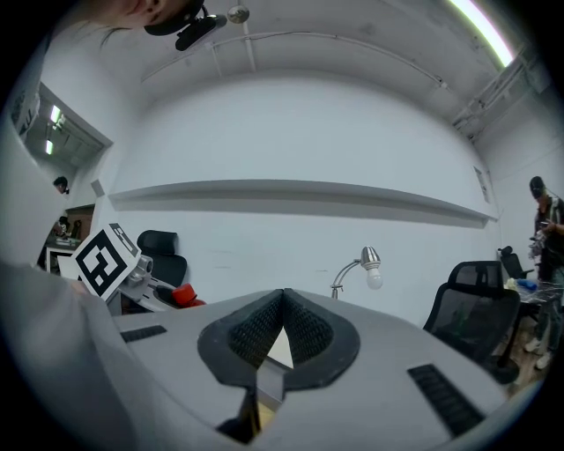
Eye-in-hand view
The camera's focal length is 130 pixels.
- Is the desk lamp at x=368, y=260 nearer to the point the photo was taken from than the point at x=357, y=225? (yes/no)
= Yes.
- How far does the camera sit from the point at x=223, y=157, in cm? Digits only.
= 78.9
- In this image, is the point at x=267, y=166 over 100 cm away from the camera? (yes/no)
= No.
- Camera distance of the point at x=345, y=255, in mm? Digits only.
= 802
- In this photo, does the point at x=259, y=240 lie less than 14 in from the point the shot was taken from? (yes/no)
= No.
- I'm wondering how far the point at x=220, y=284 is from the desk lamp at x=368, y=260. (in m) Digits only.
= 0.852
